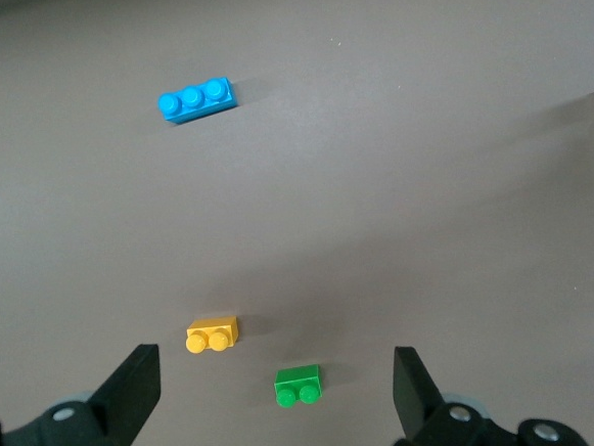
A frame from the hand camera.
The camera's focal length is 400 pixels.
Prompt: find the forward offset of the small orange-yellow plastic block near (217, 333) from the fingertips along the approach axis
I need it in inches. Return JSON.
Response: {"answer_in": 14.0}

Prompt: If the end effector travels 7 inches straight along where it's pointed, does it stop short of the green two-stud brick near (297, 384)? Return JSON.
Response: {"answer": true}

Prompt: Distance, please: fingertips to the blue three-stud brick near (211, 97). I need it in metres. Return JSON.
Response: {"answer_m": 0.424}

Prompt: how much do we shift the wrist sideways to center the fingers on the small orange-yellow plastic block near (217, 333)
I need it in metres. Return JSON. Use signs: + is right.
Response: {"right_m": -0.106}

